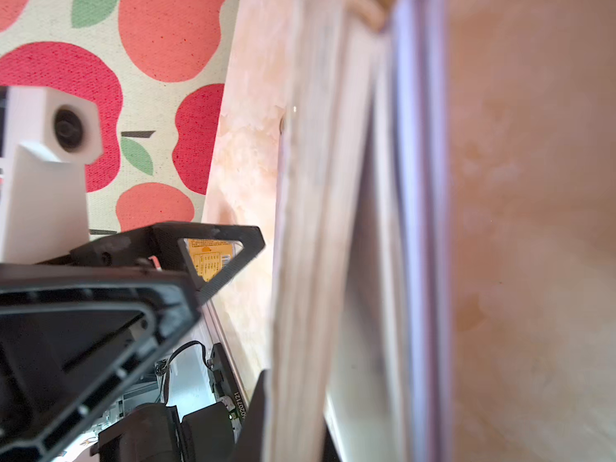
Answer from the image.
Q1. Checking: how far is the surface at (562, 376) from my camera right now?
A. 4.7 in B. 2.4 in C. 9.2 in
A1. A

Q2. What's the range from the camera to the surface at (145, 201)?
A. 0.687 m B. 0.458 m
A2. B

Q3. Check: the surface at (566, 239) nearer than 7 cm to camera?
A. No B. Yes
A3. A

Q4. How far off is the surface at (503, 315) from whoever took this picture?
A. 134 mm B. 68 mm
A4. A

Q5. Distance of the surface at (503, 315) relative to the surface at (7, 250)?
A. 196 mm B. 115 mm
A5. A

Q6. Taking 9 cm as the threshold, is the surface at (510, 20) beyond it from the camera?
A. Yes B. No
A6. A

